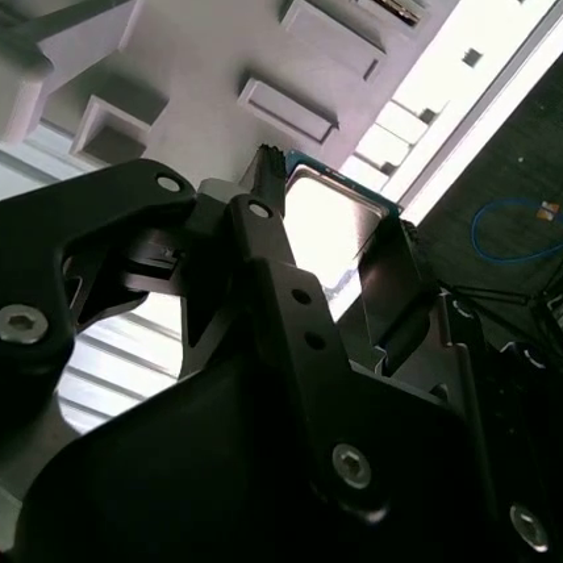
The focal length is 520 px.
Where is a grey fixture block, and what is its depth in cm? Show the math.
Location: (305, 23)
Opposite edges: (287, 10), (376, 66)
Apparent span = sqrt((376 - 287)^2 + (66 - 10)^2) = 105 px
Physical span ≈ 5.5 cm
Depth = focal length * physical span / apparent span = 520 * 5.5 / 105 = 27.2 cm
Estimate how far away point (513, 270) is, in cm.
138.8
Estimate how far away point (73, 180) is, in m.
0.094
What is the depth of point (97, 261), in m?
0.094
